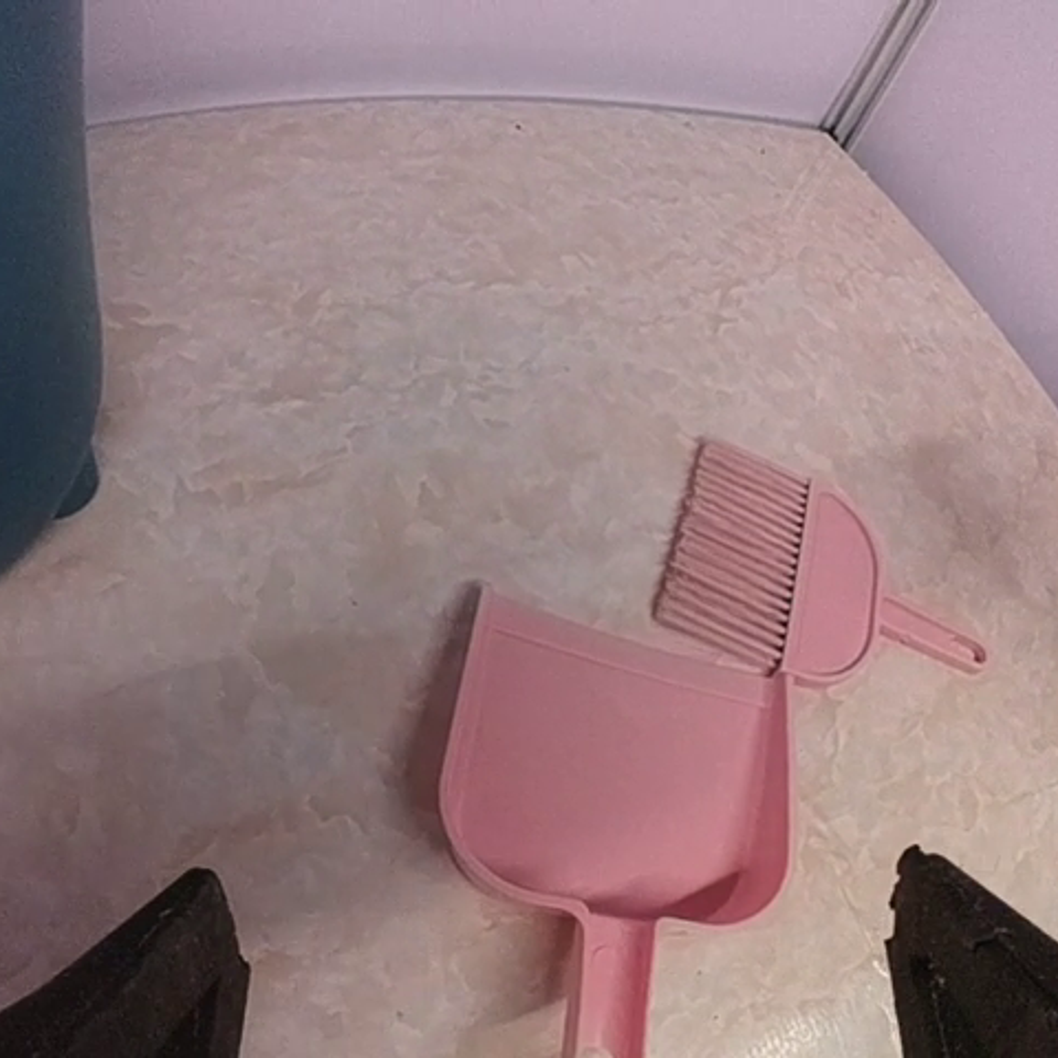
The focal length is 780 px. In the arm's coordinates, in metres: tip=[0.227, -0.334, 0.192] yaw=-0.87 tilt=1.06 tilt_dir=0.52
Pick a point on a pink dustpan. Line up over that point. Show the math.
Pink dustpan: pixel (613, 781)
Going straight down, the gripper lands at: (412, 954)
Gap right in the picture ≈ 0.077 m
Gap up in the picture ≈ 0.070 m
Picture right, in the arm's axes = (cos(yaw), sin(yaw)) = (cos(-0.87), sin(-0.87)) = (0.645, -0.764)
Picture up, in the arm's axes = (-sin(yaw), cos(yaw)) = (0.764, 0.645)
Move = gap right · picture right + gap up · picture up = 0.077 · (0.645, -0.764) + 0.070 · (0.764, 0.645) = (0.103, -0.014) m
Target = tip + move = (0.227, -0.334) + (0.103, -0.014) = (0.330, -0.348) m
Distance to move = √(0.103² + (-0.014)²) = 0.104 m
Lined up to begin with (within 0.02 m)? 0.104 ≥ 0.02, so no
